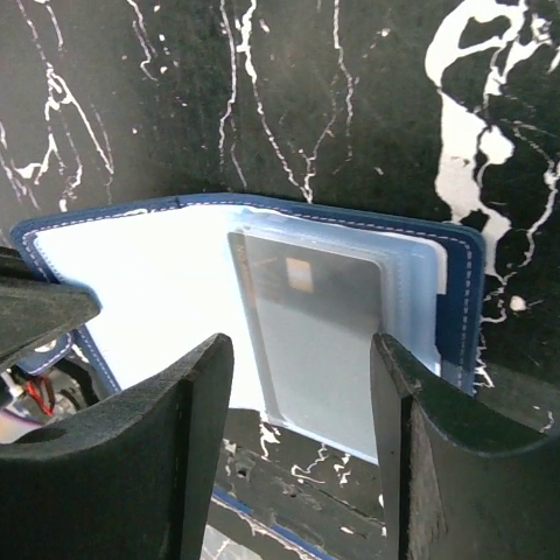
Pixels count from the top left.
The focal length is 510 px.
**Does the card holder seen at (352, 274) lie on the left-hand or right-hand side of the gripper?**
Confirmed: right.

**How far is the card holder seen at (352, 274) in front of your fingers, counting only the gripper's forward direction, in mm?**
13 millimeters.

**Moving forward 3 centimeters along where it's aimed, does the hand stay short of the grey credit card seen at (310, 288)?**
Nope.

